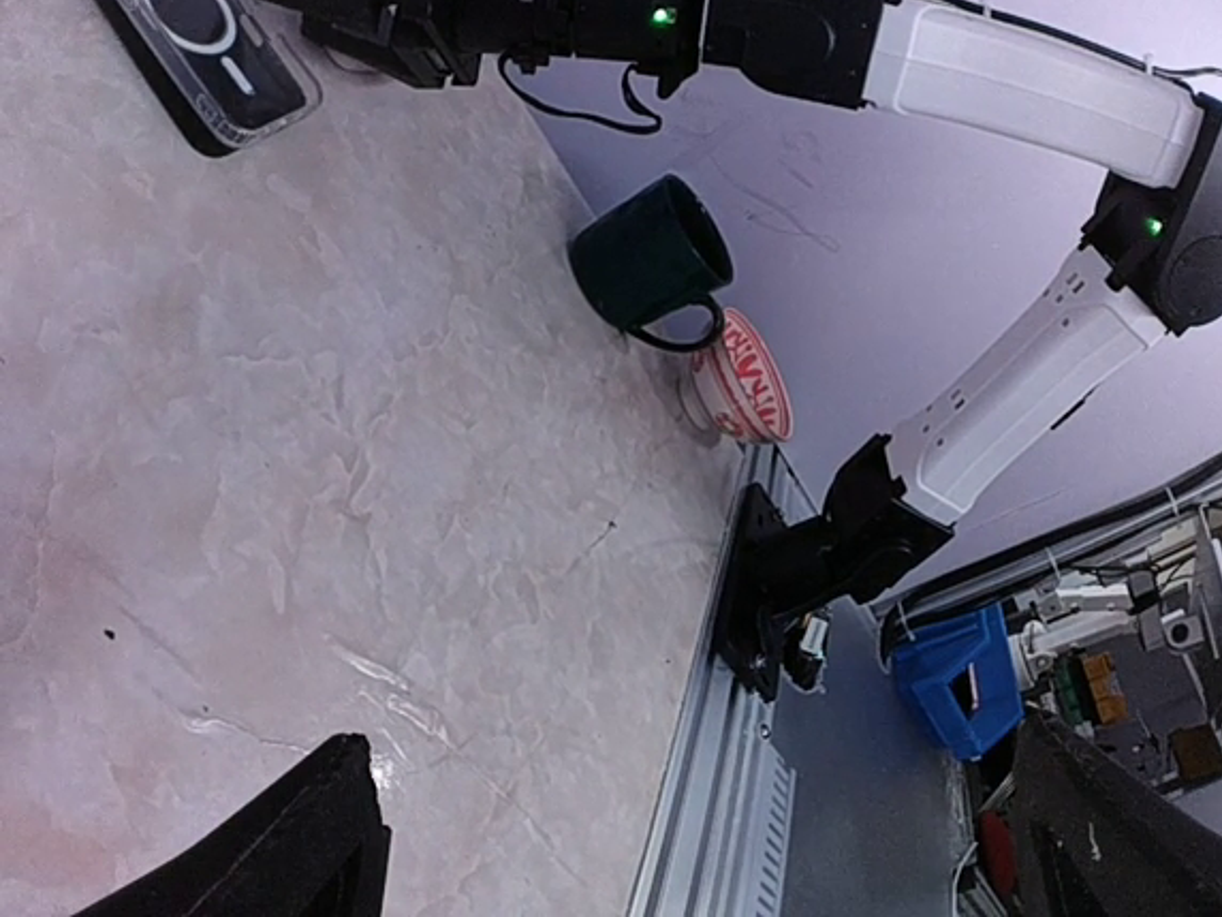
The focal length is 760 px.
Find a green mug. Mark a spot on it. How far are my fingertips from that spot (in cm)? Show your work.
Where the fingertips would meet: pixel (695, 778), depth: about 9.4 cm
Green mug: pixel (652, 259), depth: about 49.7 cm
Ahead = object depth - fingertip depth = 49.7 - 9.4 = 40.3 cm
Right of the fingertips: about -2.3 cm
Down from the fingertips: about -14.8 cm
Total distance = sqrt(ahead^2 + right^2 + down^2) = sqrt(40.3^2 + (-2.3)^2 + (-14.8)^2) = 43.0 cm
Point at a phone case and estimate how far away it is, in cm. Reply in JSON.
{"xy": [229, 84], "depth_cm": 25.9}
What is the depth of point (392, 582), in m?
0.27
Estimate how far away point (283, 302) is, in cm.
27.1
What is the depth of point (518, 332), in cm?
42.3
